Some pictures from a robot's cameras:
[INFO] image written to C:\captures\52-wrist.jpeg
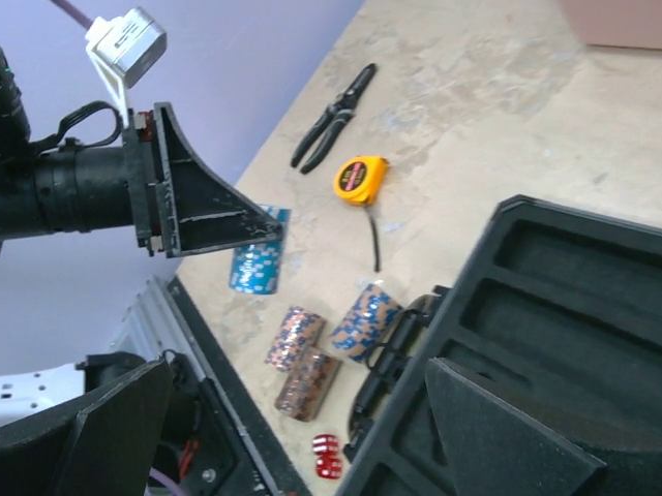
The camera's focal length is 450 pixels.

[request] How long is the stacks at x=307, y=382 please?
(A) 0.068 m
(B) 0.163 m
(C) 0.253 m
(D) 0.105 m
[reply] A
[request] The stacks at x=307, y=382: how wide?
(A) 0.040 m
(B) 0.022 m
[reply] A
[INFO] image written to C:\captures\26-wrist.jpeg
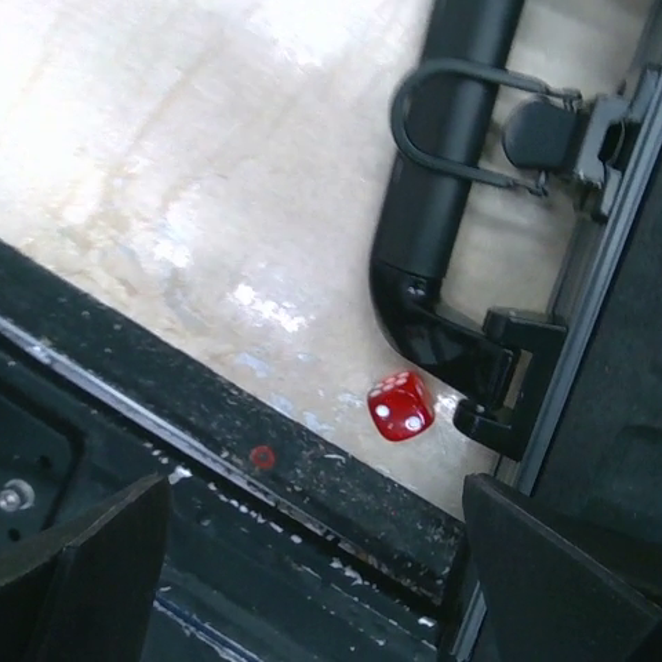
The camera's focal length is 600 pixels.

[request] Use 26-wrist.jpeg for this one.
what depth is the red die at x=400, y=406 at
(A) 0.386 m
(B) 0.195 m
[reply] B
